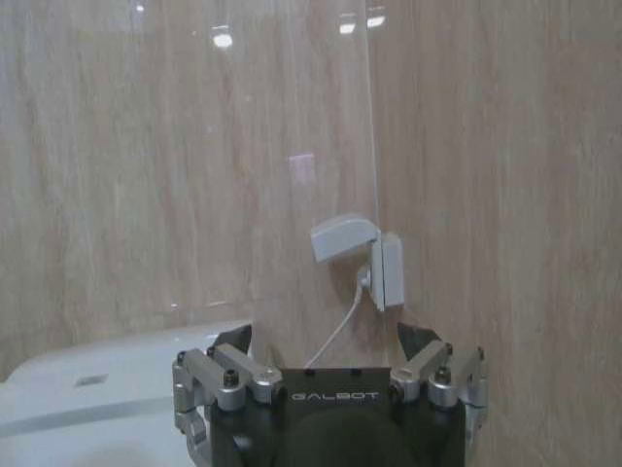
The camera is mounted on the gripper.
Q: What's the distance from my viewpoint to the point at [323, 380]? Answer in a sentence.
A: The point at [323, 380] sits 5.3 inches from the camera.
Q: Estimate how far from the lens the point at [151, 346] is. Answer in a sentence.
A: Looking through the camera, the point at [151, 346] is about 20.2 inches away.
Q: Which is nearer to us in this shot, the point at [443, 384] or the point at [521, 169]? Answer in a sentence.
A: Of the point at [443, 384] and the point at [521, 169], the shallower in depth is the point at [443, 384].
Q: Need the farther of the point at [536, 204] and the point at [270, 243] from the camera. Answer in a sentence.
A: Of the point at [536, 204] and the point at [270, 243], the camera is farther from the point at [270, 243].
Q: How far does the camera sit from the point at [155, 320]? Answer in a sentence.
A: The camera is separated from the point at [155, 320] by 26.4 inches.
Q: What's the distance between the point at [151, 346] and the point at [443, 384]? Answer in a sentence.
A: The direct distance between the point at [151, 346] and the point at [443, 384] works out to 20.1 inches.
